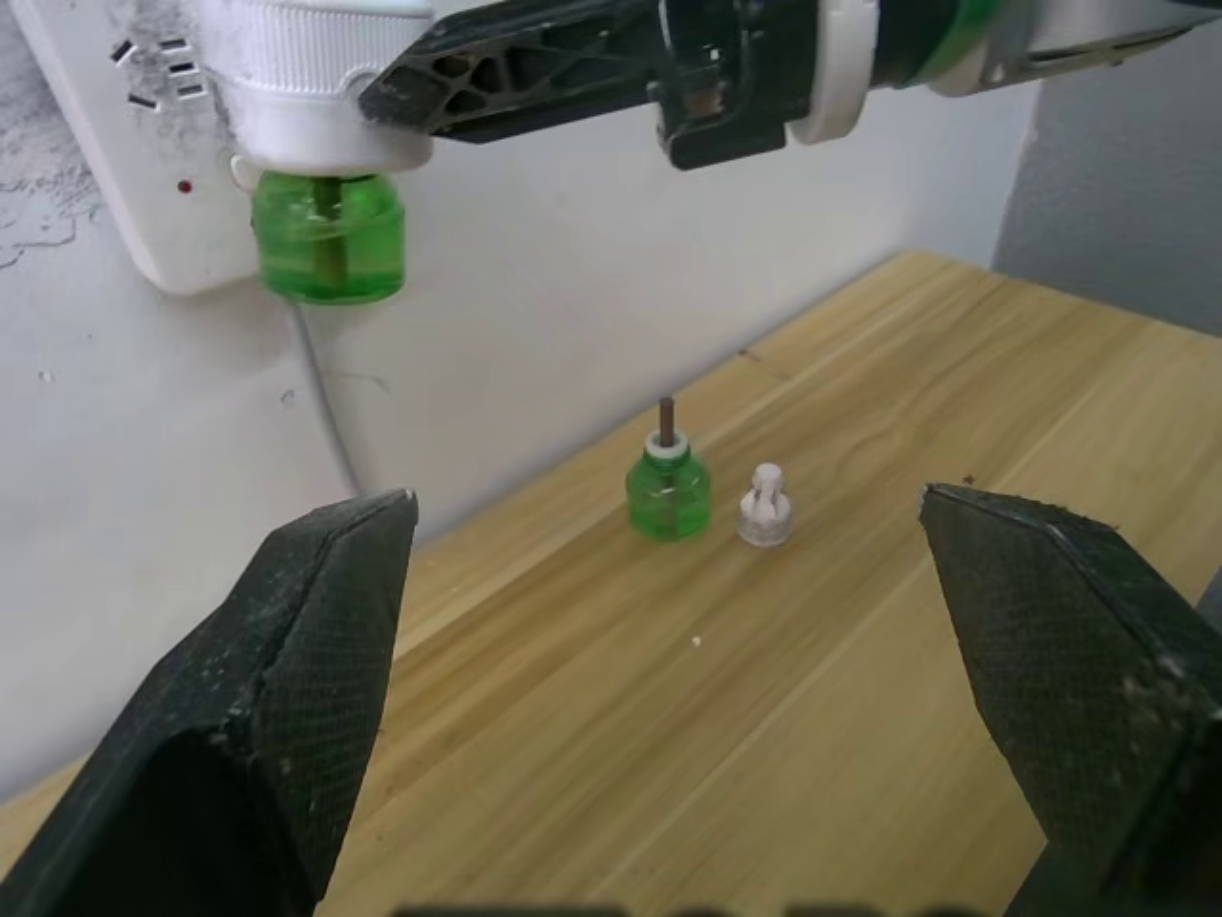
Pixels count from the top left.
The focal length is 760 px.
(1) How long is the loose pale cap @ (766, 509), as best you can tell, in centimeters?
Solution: 4.2
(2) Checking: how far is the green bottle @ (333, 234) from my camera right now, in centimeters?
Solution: 20.3
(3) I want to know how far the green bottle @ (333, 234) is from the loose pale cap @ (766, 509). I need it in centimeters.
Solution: 24.2
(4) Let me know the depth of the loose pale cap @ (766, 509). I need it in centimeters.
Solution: 37.1
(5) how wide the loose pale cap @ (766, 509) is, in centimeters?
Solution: 2.5
